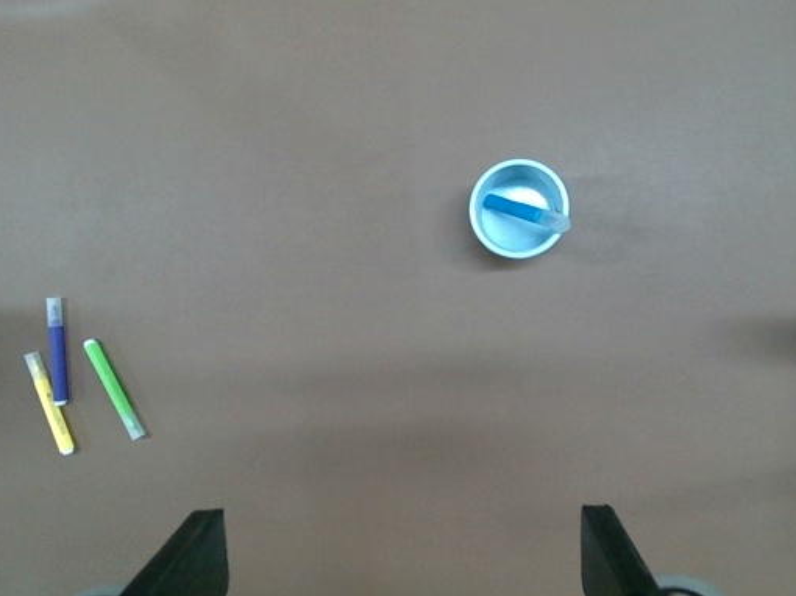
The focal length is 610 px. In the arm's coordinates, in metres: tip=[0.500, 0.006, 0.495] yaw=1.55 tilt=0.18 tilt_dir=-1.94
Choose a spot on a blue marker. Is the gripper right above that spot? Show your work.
Blue marker: pixel (525, 211)
Where the gripper would land: (508, 329)
Gap right in the picture ≈ 0.021 m
Gap up in the picture ≈ 0.120 m
Picture right, in the arm's axes = (cos(yaw), sin(yaw)) = (cos(1.55), sin(1.55)) = (0.021, 1.000)
Picture up, in the arm's axes = (-sin(yaw), cos(yaw)) = (-1.000, 0.021)
Move = gap right × picture right + gap up × picture up = 0.021 × (0.021, 1.000) + 0.120 × (-1.000, 0.021) = (-0.120, 0.024) m
New position = tip + move = (0.500, 0.006) + (-0.120, 0.024) = (0.380, 0.030) m
Length of the move = √((-0.120)² + 0.024²) = 0.122 m
Lined up (within 0.02 m)? 0.122 ≥ 0.02, so no
